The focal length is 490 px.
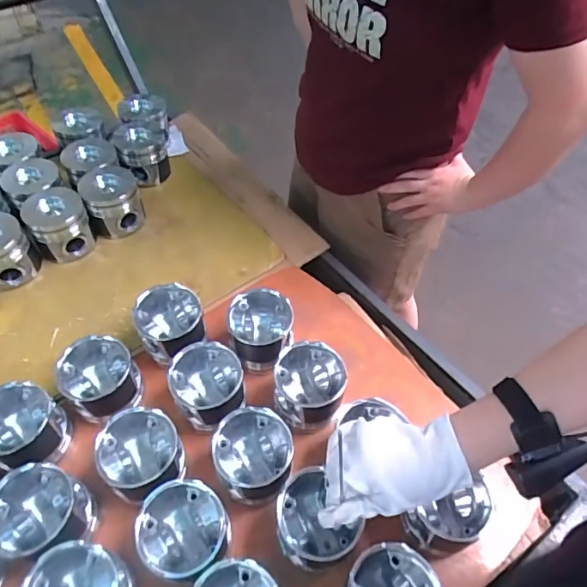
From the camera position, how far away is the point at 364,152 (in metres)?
0.711

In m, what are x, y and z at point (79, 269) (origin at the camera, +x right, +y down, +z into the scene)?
(-0.353, -0.040, 0.804)

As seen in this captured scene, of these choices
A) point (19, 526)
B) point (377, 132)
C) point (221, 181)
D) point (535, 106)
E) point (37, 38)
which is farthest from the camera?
point (37, 38)

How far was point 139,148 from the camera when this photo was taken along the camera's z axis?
0.874 meters

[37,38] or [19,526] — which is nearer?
[19,526]

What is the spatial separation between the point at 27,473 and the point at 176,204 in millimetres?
518

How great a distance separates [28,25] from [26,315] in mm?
1896

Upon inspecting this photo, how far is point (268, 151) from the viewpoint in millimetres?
1829

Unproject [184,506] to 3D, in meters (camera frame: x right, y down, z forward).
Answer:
(-0.124, 0.243, 0.555)

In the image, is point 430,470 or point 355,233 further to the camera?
point 355,233

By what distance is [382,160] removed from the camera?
0.725 meters

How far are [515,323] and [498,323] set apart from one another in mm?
55

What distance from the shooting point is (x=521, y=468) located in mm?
432

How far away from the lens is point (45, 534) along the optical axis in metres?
0.534

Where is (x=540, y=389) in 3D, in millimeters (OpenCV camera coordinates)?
(208, 81, 410)

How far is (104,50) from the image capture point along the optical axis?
89.85 inches

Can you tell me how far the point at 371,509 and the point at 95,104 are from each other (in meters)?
2.128

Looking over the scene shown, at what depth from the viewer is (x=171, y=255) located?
0.816 meters

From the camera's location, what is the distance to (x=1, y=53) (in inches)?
78.42

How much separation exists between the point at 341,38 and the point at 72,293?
1.813ft

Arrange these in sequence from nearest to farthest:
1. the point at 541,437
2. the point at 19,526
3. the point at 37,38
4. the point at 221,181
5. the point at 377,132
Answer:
the point at 541,437
the point at 19,526
the point at 377,132
the point at 221,181
the point at 37,38

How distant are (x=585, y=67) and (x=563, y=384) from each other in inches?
14.03

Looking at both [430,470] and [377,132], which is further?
[377,132]
